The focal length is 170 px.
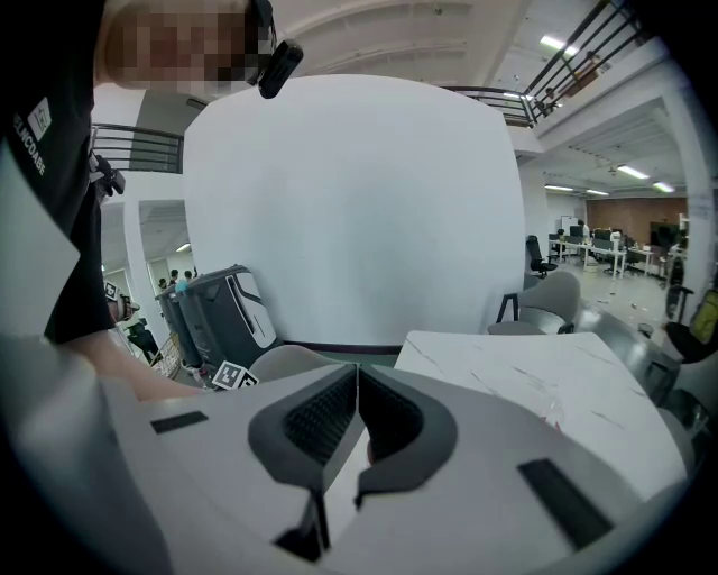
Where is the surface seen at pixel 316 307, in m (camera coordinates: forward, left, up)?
(1.559, 0.411, -0.216)

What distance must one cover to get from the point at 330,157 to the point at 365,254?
2.744 feet

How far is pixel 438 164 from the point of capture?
0.993 meters

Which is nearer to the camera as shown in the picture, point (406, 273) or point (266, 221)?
point (406, 273)

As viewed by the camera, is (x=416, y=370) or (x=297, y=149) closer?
(x=416, y=370)

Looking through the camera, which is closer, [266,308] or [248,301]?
[248,301]

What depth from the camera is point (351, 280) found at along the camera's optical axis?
4.584 feet

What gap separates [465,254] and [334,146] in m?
1.309

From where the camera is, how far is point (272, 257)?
60.62 inches

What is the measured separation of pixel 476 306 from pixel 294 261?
1.605 meters

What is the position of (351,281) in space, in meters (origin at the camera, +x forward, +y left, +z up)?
(1.399, 0.073, 0.024)

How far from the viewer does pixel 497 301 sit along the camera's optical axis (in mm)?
1138

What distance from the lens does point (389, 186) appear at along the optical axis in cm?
112.3

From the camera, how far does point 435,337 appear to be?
51.8 centimetres

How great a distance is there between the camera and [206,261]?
6.079ft

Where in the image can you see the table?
(527, 382)

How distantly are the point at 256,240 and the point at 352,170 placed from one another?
1.158 meters

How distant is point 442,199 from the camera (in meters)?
1.059
